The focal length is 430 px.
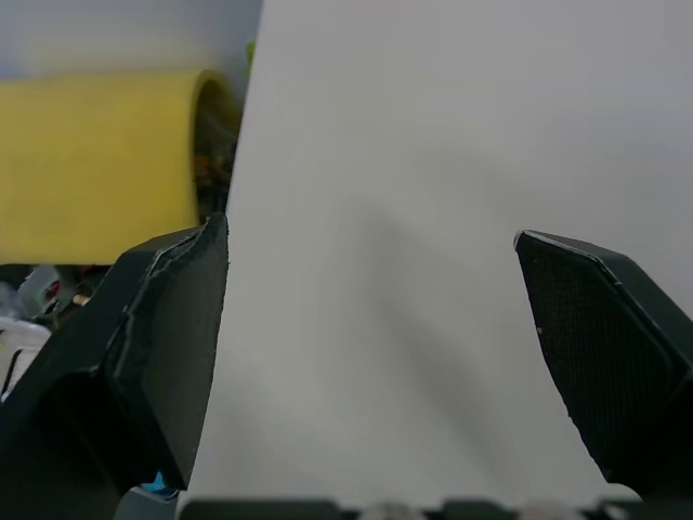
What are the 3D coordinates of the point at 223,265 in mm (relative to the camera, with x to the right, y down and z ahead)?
(-27, 2, 93)

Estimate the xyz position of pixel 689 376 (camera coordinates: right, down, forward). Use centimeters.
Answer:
(4.4, 1.5, 5.3)

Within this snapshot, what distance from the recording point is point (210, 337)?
0.082 metres

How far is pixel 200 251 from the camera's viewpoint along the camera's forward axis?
0.257ft

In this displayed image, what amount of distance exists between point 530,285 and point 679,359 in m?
0.039

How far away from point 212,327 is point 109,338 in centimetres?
3.0

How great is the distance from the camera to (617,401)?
0.065m

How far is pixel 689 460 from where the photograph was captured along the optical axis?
5.5cm

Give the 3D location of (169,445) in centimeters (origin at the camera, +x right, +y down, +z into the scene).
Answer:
(-2.6, 2.8, 6.2)

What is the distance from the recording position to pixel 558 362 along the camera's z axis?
0.266 feet

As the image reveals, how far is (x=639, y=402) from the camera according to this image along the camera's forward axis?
61 mm

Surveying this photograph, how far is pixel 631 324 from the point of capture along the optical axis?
0.200ft

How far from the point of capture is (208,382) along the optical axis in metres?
0.080

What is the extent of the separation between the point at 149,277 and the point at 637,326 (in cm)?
7.1

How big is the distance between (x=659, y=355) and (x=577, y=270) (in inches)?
0.80

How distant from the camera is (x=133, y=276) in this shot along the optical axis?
0.063 metres
